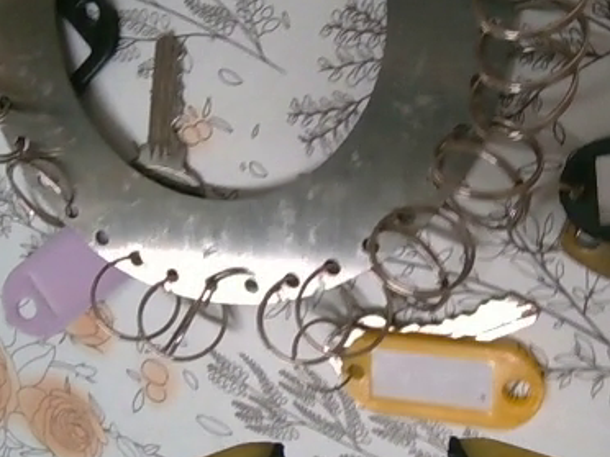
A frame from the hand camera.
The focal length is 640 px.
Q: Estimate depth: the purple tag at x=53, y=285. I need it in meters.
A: The camera sees the purple tag at x=53, y=285 at a depth of 0.183 m.
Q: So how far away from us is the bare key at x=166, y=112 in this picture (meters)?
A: From the lens, the bare key at x=166, y=112 is about 0.168 m away.
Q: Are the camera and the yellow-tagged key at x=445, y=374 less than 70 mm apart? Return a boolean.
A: False
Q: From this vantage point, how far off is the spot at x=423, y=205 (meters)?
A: The spot at x=423, y=205 appears at a camera distance of 0.147 m.
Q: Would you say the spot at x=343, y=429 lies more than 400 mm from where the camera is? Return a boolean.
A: False
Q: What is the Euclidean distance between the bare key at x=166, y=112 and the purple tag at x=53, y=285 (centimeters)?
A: Straight-line distance, the bare key at x=166, y=112 to the purple tag at x=53, y=285: 5.9 cm.
